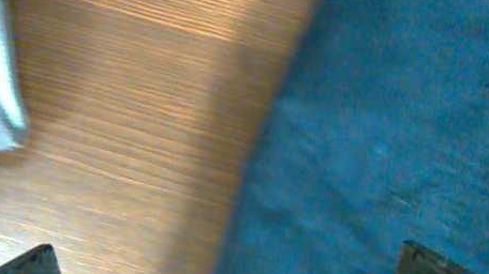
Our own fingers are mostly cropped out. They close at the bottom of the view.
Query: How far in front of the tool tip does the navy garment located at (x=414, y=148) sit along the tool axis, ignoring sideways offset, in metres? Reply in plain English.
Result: The forward distance from the fingertips along the gripper's pointing direction to the navy garment located at (x=414, y=148) is 0.124 m.
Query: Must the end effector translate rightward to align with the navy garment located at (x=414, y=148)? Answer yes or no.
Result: Yes
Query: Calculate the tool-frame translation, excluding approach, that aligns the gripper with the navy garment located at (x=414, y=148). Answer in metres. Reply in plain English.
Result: To center the navy garment located at (x=414, y=148) on the tool axis, the gripper moves 0.117 m right and 0.030 m down.
